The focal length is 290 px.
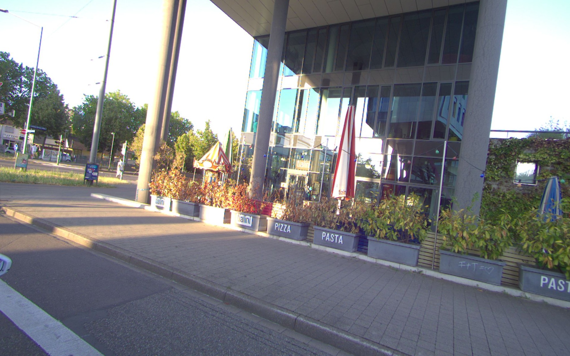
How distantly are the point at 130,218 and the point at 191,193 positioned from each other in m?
1.82

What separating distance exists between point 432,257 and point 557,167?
14637 mm

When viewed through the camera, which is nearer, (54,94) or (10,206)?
(10,206)

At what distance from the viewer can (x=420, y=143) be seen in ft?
45.8

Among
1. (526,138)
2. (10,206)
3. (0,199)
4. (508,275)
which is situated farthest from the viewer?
(526,138)

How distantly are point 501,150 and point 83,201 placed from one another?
2025cm

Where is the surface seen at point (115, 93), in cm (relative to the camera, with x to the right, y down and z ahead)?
(-3948, -2056, 6758)

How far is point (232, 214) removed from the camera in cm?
816

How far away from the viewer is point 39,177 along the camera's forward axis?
16345mm

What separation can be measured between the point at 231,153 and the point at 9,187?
9.31 meters

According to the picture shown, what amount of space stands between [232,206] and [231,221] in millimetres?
831

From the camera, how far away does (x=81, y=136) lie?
63.3 meters

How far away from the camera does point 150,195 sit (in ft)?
38.0

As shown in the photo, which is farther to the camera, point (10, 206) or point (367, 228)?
point (10, 206)

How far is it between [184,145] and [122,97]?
35.7 meters

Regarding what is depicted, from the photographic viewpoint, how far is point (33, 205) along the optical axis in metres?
8.10

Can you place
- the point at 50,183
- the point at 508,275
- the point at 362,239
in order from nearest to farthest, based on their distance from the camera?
the point at 508,275, the point at 362,239, the point at 50,183

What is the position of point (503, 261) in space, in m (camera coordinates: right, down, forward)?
(3.96, 1.33, 5.36)

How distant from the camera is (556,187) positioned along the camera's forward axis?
1260cm

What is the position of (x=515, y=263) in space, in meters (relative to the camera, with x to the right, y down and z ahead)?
(4.27, 1.40, 5.46)

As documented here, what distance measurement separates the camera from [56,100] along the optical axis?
4928 cm

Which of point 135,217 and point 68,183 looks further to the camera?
point 68,183

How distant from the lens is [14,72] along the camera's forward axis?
166 ft
